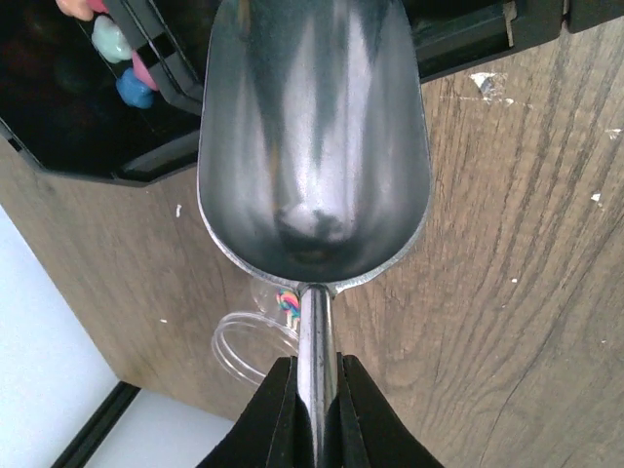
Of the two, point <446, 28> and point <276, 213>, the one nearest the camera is point <276, 213>.
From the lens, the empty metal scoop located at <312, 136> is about 4.0 in away.
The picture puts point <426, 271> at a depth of 10.1 in.
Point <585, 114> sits 6.7 in from the camera.
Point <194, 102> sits 5.7 in from the camera.
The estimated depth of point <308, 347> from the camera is 2.9 in.
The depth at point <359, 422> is 2.4 in.
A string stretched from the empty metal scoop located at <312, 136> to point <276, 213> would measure 0.9 in.
